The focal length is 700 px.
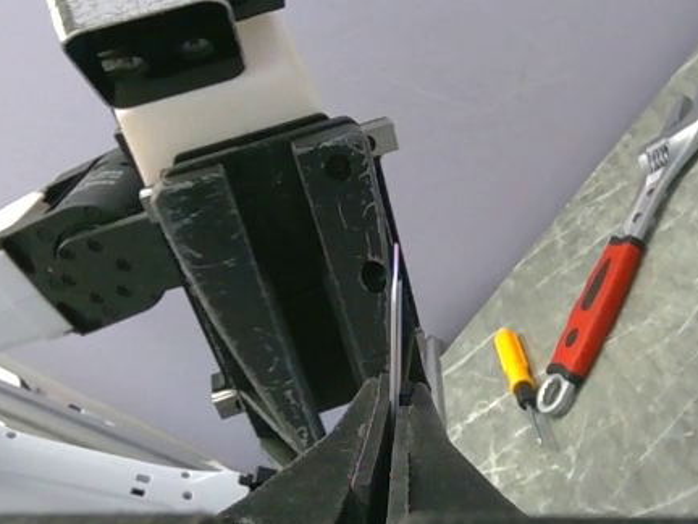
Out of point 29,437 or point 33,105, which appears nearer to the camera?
point 29,437

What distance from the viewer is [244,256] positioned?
0.661 ft

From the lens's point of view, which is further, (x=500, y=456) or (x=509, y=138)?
(x=509, y=138)

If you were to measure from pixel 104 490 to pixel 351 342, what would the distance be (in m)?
0.296

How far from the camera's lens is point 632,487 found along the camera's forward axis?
36.4 centimetres

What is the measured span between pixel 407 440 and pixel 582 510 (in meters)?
0.336

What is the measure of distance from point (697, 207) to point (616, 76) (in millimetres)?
195

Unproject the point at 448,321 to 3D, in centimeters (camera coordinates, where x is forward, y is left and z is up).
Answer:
(71.3, -10.3, -6.1)

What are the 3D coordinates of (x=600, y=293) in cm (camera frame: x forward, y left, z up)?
(46.3, -17.2, -2.1)

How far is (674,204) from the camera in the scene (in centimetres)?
46.1

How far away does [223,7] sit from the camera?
18.3cm

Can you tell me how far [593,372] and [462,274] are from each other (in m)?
0.252

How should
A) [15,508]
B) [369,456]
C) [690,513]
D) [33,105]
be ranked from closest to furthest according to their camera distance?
[369,456] → [690,513] → [15,508] → [33,105]

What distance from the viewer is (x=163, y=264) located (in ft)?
0.993

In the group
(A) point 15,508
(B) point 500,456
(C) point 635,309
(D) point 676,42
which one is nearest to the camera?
(A) point 15,508

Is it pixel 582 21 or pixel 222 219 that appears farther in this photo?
pixel 582 21

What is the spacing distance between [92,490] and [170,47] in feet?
1.069

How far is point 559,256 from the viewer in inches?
22.72

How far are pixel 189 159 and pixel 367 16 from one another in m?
0.414

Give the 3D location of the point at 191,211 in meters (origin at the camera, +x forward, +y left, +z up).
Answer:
(0.200, 0.043, 0.014)

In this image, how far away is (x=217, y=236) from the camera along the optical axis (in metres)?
0.201

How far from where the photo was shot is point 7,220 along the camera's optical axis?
0.337 metres

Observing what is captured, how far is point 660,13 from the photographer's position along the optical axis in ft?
1.848
